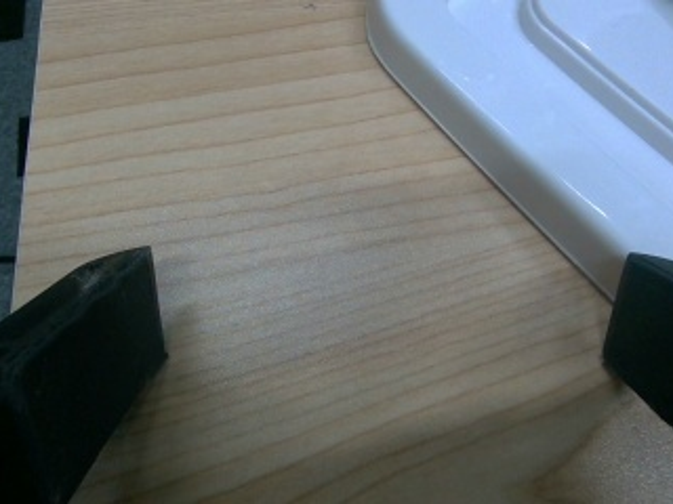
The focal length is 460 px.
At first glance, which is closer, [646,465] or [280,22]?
[646,465]

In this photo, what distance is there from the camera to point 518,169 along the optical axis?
10.9 centimetres

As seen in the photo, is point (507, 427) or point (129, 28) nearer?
point (507, 427)

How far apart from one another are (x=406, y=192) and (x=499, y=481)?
6.8cm

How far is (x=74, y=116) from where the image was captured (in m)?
0.13

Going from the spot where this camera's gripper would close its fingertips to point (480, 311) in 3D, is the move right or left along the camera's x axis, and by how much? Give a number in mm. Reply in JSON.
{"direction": "right", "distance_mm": 22}

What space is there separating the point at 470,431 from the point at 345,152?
0.07 m

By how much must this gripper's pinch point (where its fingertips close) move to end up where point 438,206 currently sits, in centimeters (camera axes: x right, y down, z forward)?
(1.5, -1.9, 0.2)

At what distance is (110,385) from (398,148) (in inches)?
3.47

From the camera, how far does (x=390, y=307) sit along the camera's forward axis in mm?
104

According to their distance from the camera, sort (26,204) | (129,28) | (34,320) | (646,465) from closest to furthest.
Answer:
(34,320) → (646,465) → (26,204) → (129,28)

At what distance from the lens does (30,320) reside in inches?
2.54

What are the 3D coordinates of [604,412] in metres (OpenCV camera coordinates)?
(0.056, 0.034, 0.094)

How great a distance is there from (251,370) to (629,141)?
0.11 metres

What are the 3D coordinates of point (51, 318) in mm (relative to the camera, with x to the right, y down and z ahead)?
(-40, 9, 64)

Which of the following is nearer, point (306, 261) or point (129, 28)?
point (306, 261)

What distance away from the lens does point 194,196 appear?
117mm

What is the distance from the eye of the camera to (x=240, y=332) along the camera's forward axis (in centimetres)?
10.2

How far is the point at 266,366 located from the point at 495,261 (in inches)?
2.31

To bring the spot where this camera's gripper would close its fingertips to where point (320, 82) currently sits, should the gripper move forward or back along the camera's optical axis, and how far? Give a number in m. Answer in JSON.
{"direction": "forward", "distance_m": 0.019}

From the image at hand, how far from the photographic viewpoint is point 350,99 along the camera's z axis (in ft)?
0.43

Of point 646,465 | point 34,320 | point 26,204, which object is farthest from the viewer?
point 26,204

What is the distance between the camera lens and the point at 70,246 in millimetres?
111

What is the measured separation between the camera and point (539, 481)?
8.9 cm

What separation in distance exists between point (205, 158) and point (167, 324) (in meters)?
0.04

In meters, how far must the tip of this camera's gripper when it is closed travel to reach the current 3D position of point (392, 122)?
0.05

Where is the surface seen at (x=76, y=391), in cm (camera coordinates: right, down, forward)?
(-3.6, 2.0, 6.4)
